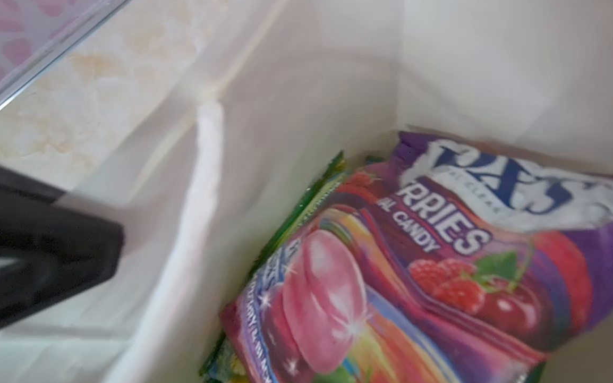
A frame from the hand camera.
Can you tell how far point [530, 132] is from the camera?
Approximately 4.4 inches.

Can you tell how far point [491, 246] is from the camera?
Approximately 3.5 inches.

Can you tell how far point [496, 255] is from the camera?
Approximately 3.4 inches.

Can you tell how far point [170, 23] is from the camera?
Approximately 17.2 inches.

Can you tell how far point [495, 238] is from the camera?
Approximately 3.5 inches.

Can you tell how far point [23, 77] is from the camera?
Approximately 18.9 inches.

